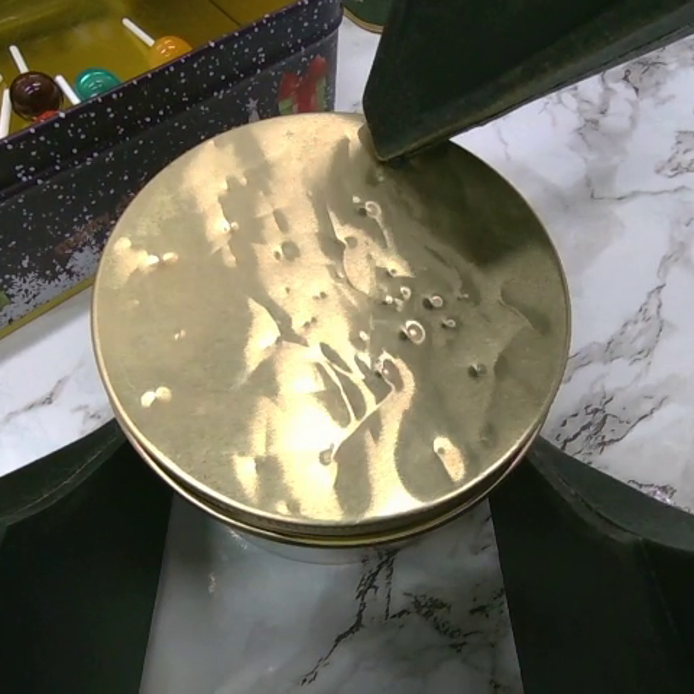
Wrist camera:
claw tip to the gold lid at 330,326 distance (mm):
60
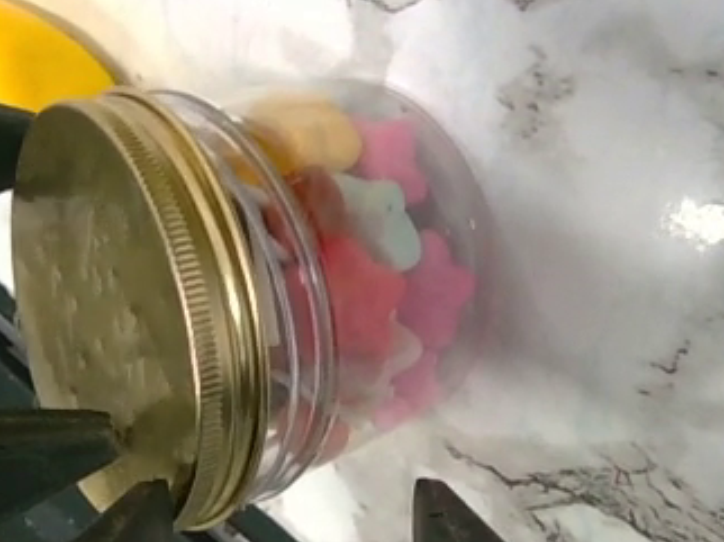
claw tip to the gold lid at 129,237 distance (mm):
52
